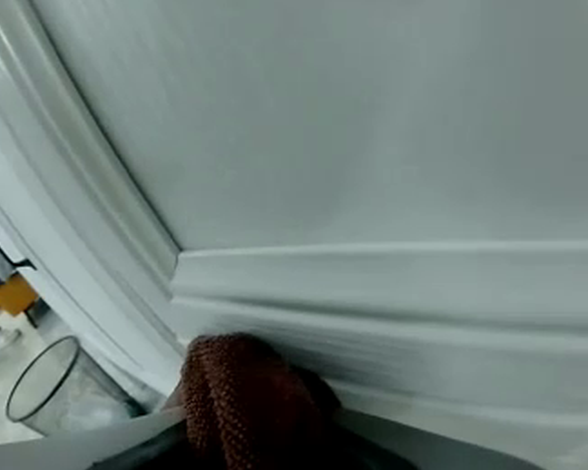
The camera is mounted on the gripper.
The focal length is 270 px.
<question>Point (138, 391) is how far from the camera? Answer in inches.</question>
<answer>Around 24.2 inches</answer>
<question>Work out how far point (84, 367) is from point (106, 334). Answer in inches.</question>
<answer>Around 9.8 inches</answer>
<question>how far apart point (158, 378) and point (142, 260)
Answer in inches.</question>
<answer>Around 12.2 inches</answer>
